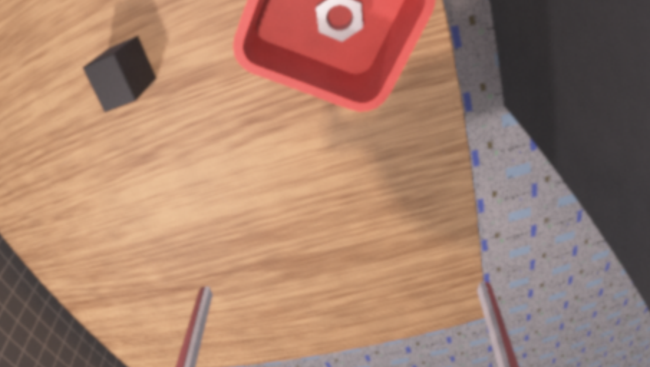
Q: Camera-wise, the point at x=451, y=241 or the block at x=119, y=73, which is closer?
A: block at x=119, y=73
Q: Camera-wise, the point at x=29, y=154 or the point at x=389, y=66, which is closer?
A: point at x=389, y=66
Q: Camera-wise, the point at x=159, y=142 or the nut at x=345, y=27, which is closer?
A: nut at x=345, y=27
